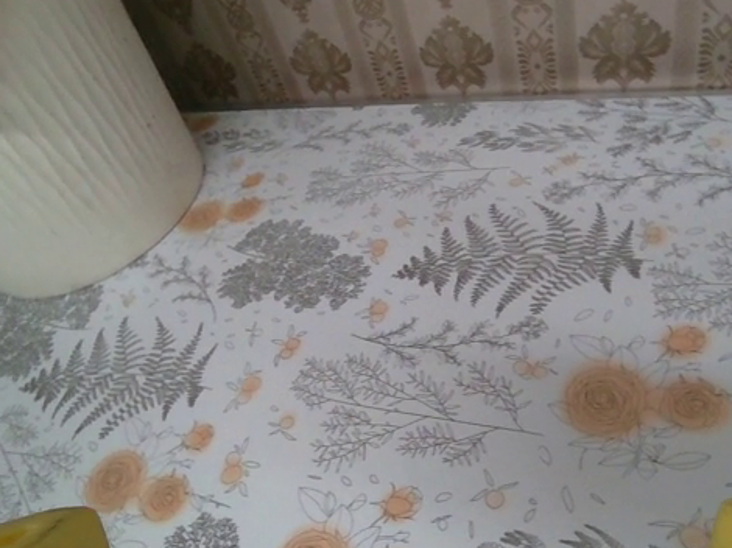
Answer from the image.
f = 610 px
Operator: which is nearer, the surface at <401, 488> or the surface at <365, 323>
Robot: the surface at <401, 488>
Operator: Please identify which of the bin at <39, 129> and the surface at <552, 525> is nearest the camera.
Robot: the surface at <552, 525>
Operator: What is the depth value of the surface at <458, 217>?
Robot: 17.1 in
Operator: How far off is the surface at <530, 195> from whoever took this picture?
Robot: 16.8 in
